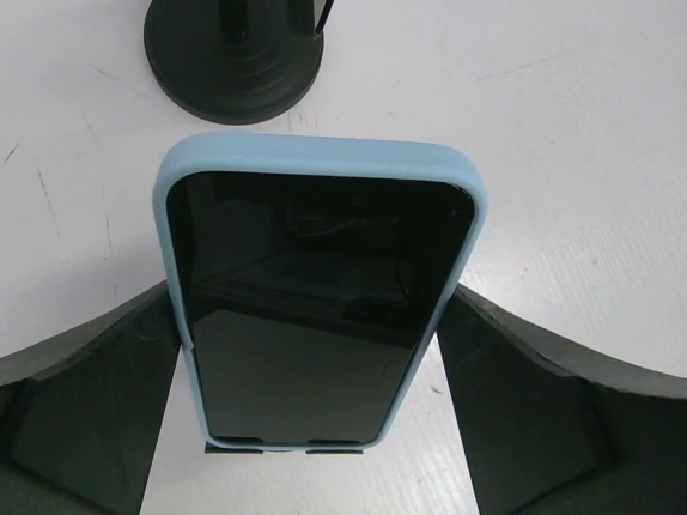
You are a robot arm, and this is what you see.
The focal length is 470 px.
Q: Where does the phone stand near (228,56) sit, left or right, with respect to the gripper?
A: That's left.
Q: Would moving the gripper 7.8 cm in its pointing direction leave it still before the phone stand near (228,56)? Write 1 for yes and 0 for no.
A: 1
